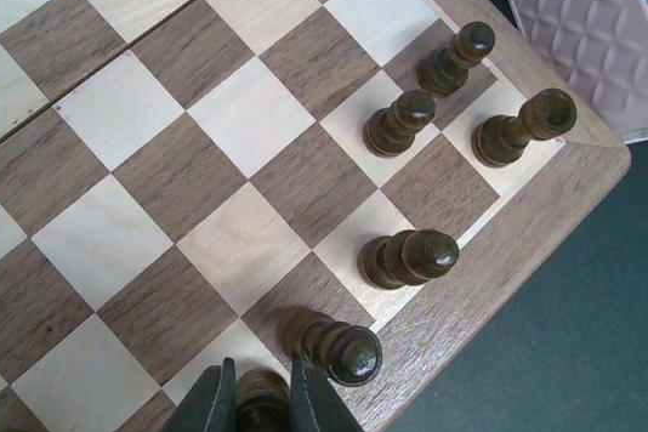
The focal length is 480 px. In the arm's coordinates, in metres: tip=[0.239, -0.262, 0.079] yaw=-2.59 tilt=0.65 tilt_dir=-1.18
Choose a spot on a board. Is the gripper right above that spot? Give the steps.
Board: pixel (102, 249)
Spot straight below the gripper: (265, 392)
Offset right in the picture ≈ -0.043 m
Offset up in the picture ≈ 0.035 m
Picture right, in the arm's axes = (cos(yaw), sin(yaw)) = (cos(-2.59), sin(-2.59)) = (-0.852, -0.524)
Picture up, in the arm's axes = (-sin(yaw), cos(yaw)) = (0.524, -0.852)
Move = offset right × picture right + offset up × picture up = -0.043 × (-0.852, -0.524) + 0.035 × (0.524, -0.852) = (0.055, -0.007) m
New position = tip + move = (0.239, -0.262) + (0.055, -0.007) = (0.294, -0.269) m
Length of the move = √(0.055² + (-0.007)²) = 0.055 m
Lined up (within 0.02 m)? 0.055 ≥ 0.02, so no
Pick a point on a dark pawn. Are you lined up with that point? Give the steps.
Dark pawn: pixel (546, 115)
Spot straight below the gripper: (265, 392)
Offset right in the picture ≈ 0.081 m
Offset up in the picture ≈ 0.071 m
Picture right, in the arm's axes = (cos(yaw), sin(yaw)) = (cos(-2.59), sin(-2.59)) = (-0.852, -0.524)
Picture up, in the arm's axes = (-sin(yaw), cos(yaw)) = (0.524, -0.852)
Move = offset right × picture right + offset up × picture up = 0.081 × (-0.852, -0.524) + 0.071 × (0.524, -0.852) = (-0.032, -0.103) m
New position = tip + move = (0.239, -0.262) + (-0.032, -0.103) = (0.207, -0.365) m
Length of the move = √((-0.032)² + (-0.103)²) = 0.108 m
Lined up (within 0.02 m)? 0.108 ≥ 0.02, so no
